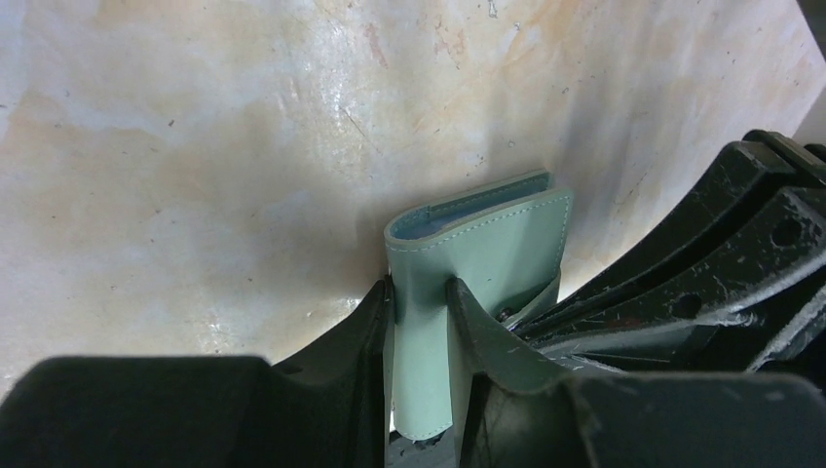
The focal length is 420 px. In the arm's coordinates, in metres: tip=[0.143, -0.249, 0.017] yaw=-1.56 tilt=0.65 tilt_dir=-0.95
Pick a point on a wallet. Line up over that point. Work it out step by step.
Wallet: at (483, 236)
Spot straight below the gripper: (419, 288)
Gap right in the picture ≈ 0.020 m
Gap up in the picture ≈ 0.020 m
Picture right, in the arm's axes = (cos(yaw), sin(yaw)) = (cos(-1.56), sin(-1.56)) = (0.011, -1.000)
Picture up, in the arm's axes = (-sin(yaw), cos(yaw)) = (1.000, 0.011)
Move = gap right * picture right + gap up * picture up = 0.020 * (0.011, -1.000) + 0.020 * (1.000, 0.011) = (0.020, -0.020) m
Goal = tip + move = (0.143, -0.249) + (0.020, -0.020) = (0.163, -0.269) m
Distance to move = sqrt(0.020^2 + (-0.020)^2) = 0.028 m
Lined up to begin with (within 0.02 m)? 0.028 >= 0.02, so no
